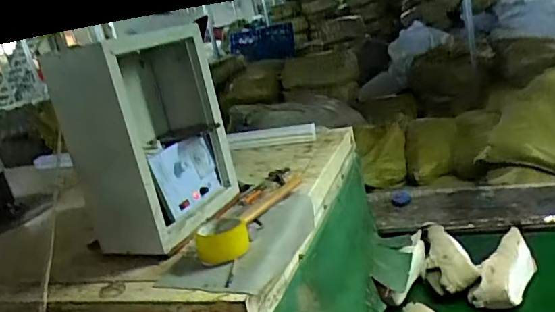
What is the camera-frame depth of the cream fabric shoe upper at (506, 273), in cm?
125.8
